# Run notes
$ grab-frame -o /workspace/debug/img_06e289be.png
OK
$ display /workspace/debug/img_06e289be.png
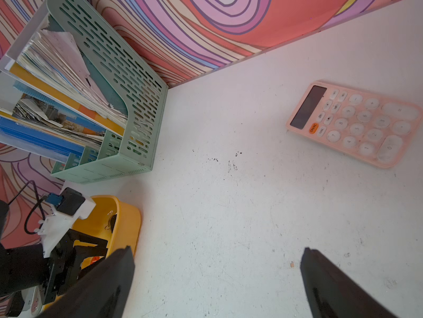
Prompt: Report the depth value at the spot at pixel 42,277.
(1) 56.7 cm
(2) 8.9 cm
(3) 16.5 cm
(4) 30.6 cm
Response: (4)

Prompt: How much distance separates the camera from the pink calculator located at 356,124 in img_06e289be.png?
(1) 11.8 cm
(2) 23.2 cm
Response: (2)

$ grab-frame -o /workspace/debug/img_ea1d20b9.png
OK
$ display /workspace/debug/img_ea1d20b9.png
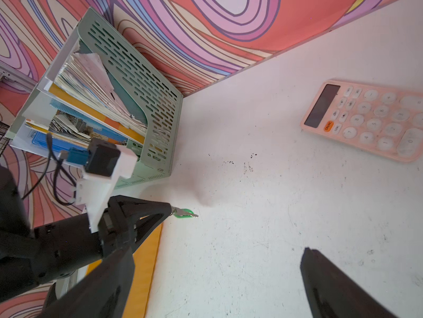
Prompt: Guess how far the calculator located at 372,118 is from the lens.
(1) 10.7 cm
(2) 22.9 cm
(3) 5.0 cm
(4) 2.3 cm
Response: (2)

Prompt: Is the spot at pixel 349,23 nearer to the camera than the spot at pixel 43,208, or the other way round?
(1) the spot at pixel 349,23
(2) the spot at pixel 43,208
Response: (1)

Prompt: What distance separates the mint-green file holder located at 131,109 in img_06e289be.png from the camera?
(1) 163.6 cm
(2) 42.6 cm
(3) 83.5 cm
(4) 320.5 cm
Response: (2)

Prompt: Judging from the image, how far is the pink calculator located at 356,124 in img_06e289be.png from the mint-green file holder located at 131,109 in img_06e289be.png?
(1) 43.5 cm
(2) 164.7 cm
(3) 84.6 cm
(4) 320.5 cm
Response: (1)

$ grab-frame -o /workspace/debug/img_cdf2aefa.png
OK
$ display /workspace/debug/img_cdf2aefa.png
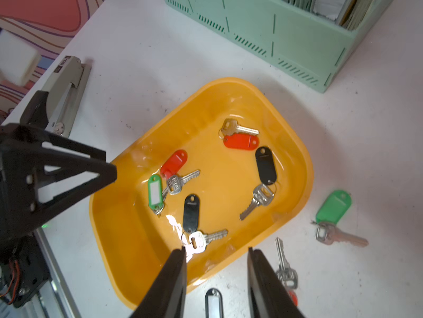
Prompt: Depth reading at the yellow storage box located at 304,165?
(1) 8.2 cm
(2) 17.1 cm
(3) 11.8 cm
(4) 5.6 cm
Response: (2)

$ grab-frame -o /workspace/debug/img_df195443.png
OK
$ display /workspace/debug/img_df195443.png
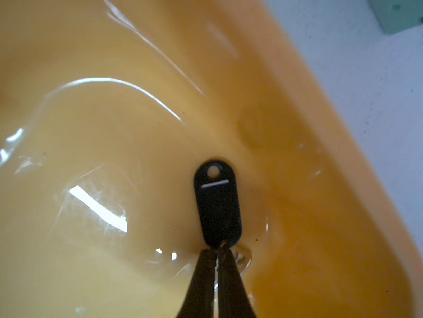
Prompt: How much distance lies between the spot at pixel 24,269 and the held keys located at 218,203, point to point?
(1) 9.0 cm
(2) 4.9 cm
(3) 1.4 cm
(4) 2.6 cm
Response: (1)

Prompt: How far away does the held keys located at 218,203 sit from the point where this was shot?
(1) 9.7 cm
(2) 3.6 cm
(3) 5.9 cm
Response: (1)

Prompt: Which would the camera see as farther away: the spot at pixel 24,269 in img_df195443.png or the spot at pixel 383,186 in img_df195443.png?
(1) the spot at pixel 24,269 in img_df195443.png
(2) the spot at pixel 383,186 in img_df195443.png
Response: (2)

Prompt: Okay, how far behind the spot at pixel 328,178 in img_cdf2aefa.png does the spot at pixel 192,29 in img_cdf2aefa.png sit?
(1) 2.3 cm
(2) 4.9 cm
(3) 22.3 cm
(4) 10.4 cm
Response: (4)

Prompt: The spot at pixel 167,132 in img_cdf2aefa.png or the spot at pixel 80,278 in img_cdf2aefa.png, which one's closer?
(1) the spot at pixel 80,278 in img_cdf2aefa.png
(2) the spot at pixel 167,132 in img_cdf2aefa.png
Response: (2)

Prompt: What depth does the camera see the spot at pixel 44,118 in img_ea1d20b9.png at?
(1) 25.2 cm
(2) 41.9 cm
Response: (2)

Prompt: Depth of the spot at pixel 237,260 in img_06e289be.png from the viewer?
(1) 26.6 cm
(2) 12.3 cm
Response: (1)

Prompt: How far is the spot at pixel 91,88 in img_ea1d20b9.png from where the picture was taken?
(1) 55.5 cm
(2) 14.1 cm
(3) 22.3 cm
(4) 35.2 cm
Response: (4)

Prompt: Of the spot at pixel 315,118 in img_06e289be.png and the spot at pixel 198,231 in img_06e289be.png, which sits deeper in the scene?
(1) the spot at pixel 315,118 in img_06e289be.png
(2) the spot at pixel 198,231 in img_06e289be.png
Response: (2)

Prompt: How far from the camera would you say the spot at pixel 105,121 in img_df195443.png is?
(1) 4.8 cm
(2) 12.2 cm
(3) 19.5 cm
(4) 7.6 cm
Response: (4)

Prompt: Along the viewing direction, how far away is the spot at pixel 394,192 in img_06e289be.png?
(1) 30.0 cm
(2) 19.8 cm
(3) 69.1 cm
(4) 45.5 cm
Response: (2)

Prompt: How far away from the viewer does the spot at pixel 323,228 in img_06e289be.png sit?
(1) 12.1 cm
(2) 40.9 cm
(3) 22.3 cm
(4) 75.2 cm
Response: (3)

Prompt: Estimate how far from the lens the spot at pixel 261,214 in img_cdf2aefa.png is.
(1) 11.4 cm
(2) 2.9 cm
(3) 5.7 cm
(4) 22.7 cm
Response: (4)

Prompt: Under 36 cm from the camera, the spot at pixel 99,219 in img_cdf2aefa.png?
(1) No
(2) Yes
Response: (2)

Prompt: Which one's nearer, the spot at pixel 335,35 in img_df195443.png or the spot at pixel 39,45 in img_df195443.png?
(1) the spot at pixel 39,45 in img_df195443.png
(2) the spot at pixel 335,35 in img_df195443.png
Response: (1)

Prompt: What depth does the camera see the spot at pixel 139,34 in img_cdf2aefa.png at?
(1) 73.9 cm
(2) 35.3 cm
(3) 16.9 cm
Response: (2)

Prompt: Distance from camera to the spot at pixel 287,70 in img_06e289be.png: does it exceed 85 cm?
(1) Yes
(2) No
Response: (2)

